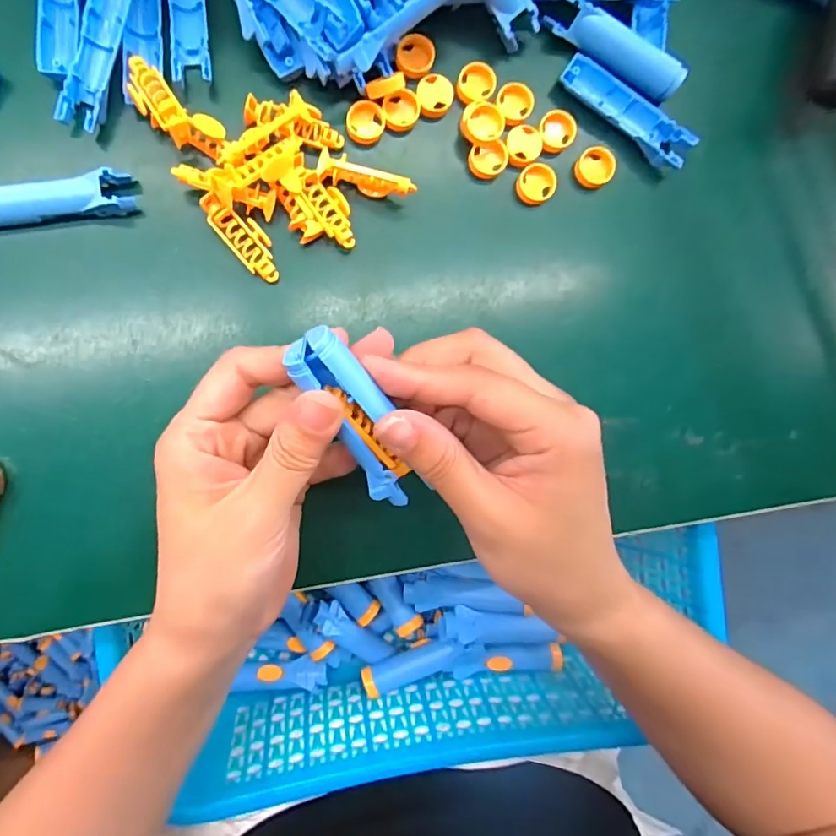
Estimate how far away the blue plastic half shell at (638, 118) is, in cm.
27.5
